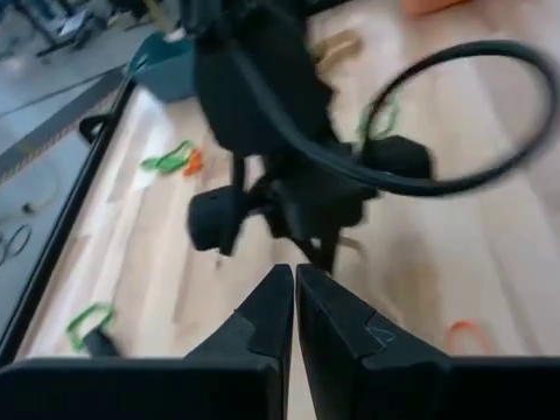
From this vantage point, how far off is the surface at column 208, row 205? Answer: Approx. 27.5 cm.
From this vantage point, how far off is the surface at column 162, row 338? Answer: Approx. 38.3 cm.
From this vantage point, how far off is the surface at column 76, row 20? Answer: Approx. 413.9 cm.
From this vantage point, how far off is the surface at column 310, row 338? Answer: Approx. 8.5 cm.
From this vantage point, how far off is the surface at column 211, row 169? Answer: Approx. 52.0 cm.
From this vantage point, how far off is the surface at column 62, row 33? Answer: Approx. 410.4 cm.
